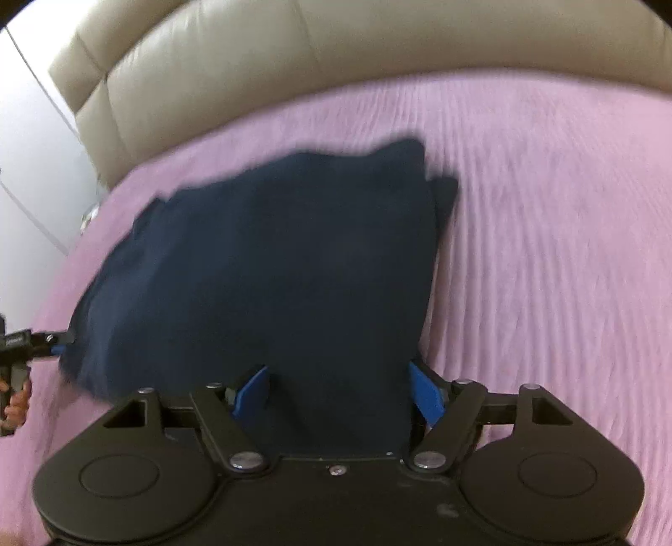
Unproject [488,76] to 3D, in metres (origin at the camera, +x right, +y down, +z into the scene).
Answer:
(0.226, -0.338, 0.357)

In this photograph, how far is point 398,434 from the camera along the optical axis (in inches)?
4.92

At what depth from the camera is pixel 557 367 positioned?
13.7 centimetres

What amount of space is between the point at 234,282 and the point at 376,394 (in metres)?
0.11

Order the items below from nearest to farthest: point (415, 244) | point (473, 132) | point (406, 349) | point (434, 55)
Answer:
1. point (406, 349)
2. point (415, 244)
3. point (473, 132)
4. point (434, 55)

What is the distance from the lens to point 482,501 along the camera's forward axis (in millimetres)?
42

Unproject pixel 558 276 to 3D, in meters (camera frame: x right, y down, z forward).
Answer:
(0.138, -0.012, 0.166)

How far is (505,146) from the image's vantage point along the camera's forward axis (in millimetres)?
249

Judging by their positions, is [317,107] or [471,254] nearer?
[471,254]

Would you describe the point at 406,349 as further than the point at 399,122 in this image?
No

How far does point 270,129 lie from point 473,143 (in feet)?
1.23

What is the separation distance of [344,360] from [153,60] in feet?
2.57

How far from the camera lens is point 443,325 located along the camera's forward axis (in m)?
0.18

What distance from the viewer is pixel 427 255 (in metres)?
0.19

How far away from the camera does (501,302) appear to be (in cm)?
17.3

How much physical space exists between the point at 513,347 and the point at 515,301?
30mm

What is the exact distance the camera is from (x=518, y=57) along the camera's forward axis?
337 millimetres

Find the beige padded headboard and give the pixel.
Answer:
(336, 55)
